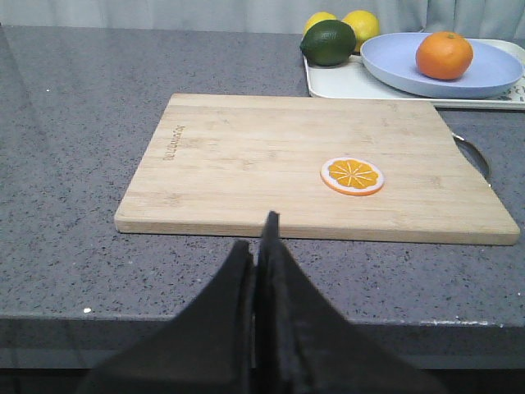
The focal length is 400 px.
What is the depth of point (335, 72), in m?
0.629
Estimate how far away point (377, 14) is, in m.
0.776
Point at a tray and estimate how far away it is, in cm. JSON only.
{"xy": [328, 83], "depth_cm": 59.6}
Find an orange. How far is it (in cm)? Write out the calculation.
Pixel: (444, 55)
Edges: (418, 47), (470, 64)
Apparent size = sqrt((470 - 418)**2 + (64 - 47)**2) = 55 px
True size ~ 7.4 cm
Distance = focal length * true size / apparent size = 400 * 7.4 / 55 = 53.8 cm
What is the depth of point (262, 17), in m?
0.780
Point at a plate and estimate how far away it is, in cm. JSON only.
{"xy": [394, 62], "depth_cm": 65.6}
